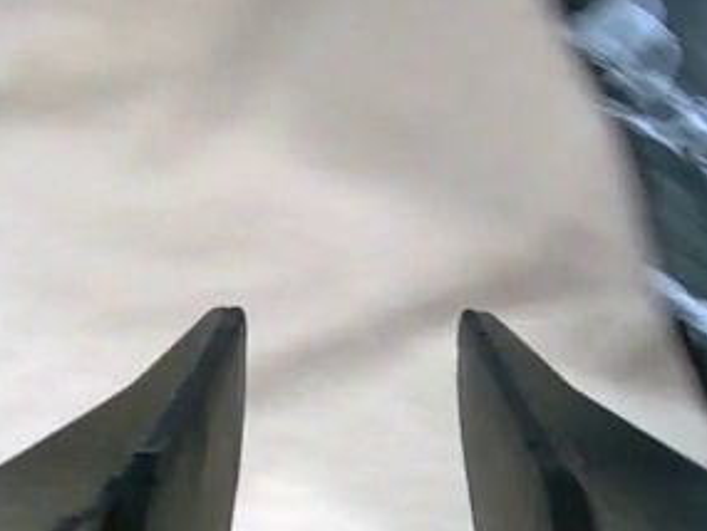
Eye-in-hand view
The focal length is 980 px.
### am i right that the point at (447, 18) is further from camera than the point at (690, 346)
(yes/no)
no

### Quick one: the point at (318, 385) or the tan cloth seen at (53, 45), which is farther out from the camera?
Comparing how far the tan cloth seen at (53, 45) and the point at (318, 385) are from the camera, the farther is the point at (318, 385).

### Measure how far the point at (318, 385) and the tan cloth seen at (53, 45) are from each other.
The estimated distance from the tan cloth seen at (53, 45) to the point at (318, 385) is 0.111m.

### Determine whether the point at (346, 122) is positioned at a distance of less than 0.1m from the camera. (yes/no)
no

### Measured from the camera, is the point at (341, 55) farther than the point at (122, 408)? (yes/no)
yes

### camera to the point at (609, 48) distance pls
Looking through the camera, the point at (609, 48) is about 0.198m away.

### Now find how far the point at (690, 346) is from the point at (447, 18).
The distance of the point at (447, 18) from the point at (690, 346) is about 0.099m.

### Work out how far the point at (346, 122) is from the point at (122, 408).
The segment joining the point at (346, 122) and the point at (122, 408) has a length of 0.127m.

